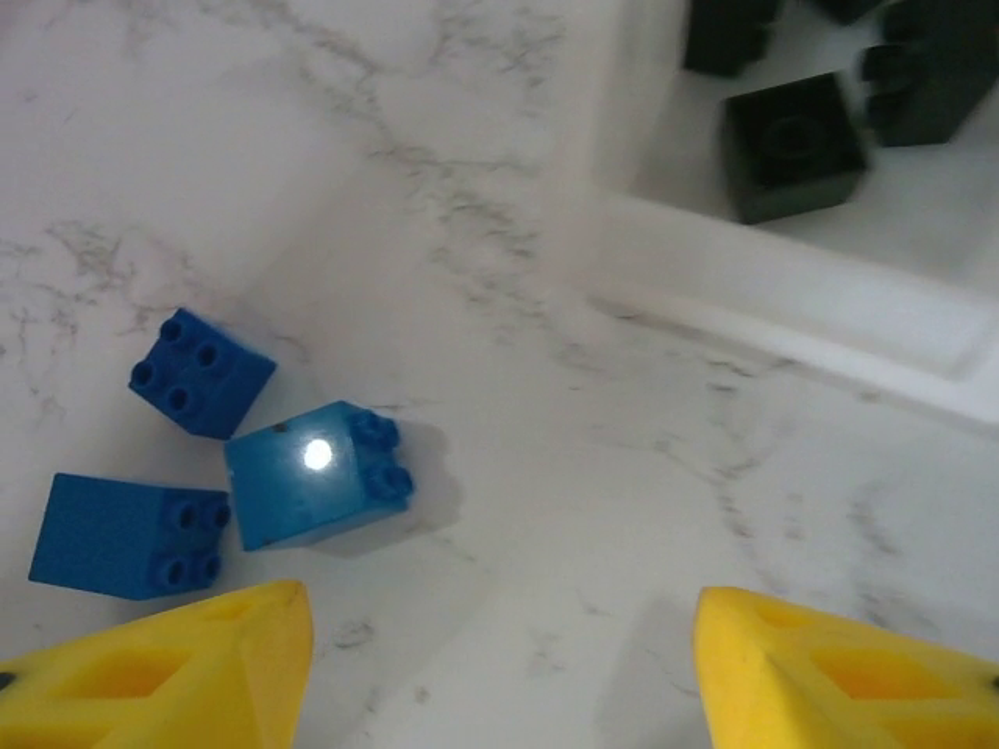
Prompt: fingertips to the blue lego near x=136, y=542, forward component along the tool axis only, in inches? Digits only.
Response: 2.6

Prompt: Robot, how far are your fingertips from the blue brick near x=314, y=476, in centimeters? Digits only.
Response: 9.0

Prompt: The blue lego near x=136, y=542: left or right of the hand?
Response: left

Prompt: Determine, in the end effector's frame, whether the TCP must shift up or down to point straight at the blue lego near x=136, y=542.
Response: down

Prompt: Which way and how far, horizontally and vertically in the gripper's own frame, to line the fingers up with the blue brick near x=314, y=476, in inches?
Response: left 2.0 / down 0.9

